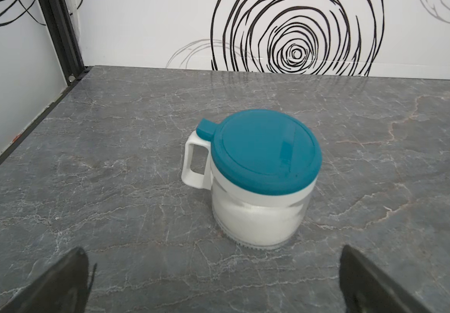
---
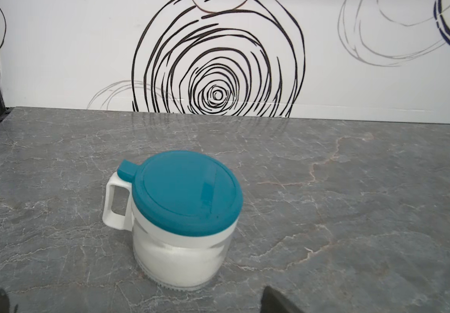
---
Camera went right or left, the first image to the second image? right
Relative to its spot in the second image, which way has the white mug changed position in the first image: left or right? right
